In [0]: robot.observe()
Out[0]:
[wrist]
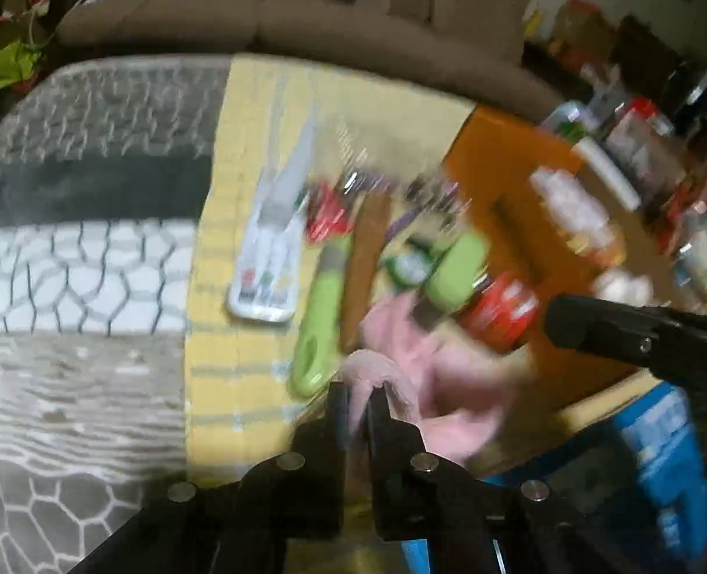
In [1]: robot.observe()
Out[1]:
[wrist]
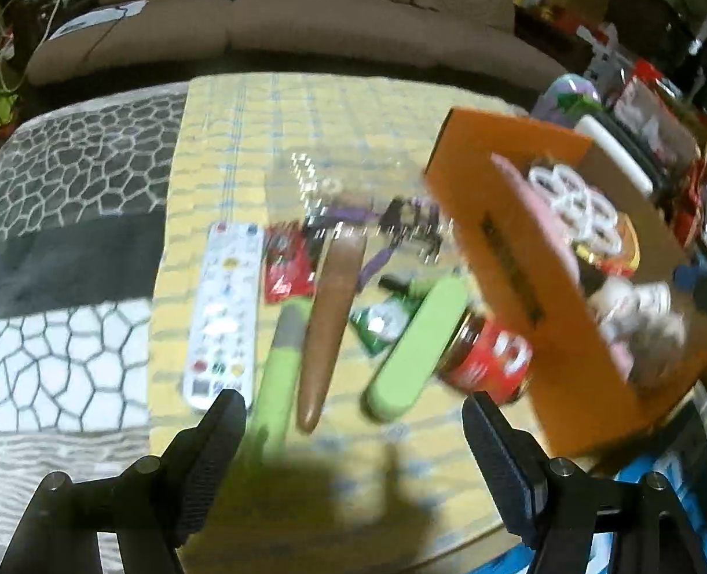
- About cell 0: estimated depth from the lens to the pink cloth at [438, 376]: 20.7 centimeters
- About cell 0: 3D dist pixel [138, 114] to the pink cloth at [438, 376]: 39.8 centimeters
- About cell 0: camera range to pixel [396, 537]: 6.5 centimeters
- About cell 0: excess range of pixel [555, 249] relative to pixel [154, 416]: 7.9 centimeters
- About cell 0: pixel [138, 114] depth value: 31.2 centimeters
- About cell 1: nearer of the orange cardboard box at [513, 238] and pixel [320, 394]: pixel [320, 394]
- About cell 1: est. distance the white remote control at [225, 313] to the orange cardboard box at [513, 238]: 20.5 centimeters
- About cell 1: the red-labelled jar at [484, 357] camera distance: 20.7 centimeters
